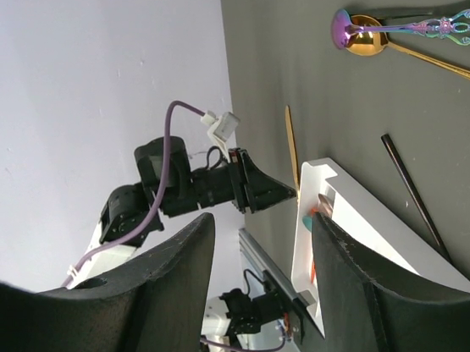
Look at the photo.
How far is the fingertip position from the white tray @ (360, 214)? 24.4 centimetres
left/right distance from the fingertips to the shiny gold utensil @ (367, 43) right 10.4 centimetres
Along the approach direction, how far is the shiny gold utensil @ (367, 43) past the fingertips? 23.9 centimetres
